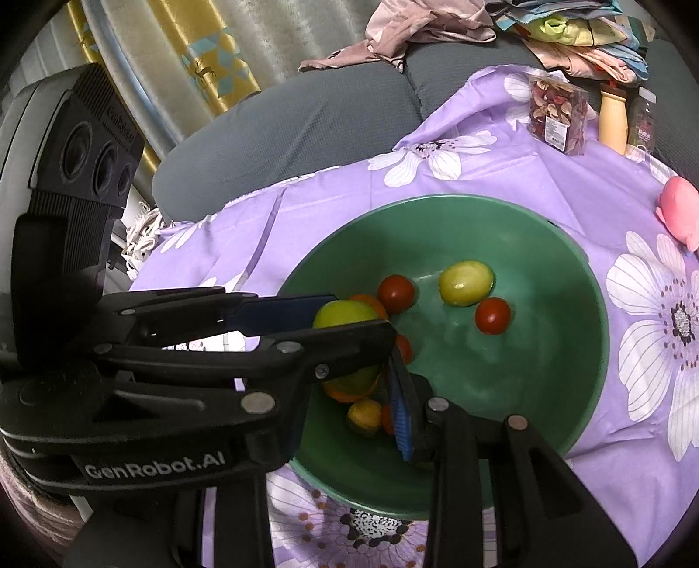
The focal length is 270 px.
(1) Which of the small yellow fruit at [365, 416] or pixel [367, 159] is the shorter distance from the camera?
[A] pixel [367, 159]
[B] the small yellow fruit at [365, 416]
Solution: B
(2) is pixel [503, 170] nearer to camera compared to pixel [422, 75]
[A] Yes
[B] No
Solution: A
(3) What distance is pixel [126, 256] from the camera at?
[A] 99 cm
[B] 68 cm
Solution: B
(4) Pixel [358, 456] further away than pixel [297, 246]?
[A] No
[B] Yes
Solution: A
